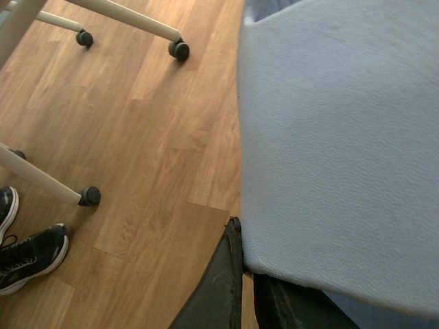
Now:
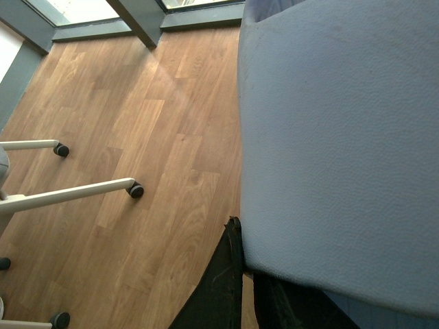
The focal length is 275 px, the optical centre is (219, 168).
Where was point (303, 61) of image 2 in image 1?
moved
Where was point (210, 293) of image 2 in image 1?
on the gripper
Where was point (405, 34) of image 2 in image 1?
moved
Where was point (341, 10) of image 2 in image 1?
moved
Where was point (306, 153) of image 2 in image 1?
moved
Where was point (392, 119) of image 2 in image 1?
moved
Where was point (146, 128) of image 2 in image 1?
hidden
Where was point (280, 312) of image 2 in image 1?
on the gripper
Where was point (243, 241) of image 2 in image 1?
on the gripper
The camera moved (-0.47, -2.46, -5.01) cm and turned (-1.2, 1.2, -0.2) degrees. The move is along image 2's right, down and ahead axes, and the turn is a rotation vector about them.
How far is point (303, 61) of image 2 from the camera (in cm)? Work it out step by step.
Match in image 1: it moved, so can't triangulate
Depth by eye ≈ 7.0 cm
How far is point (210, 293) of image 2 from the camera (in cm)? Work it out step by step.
Match in image 1: it moves with the camera, so can't triangulate
Depth by eye ≈ 6.3 cm
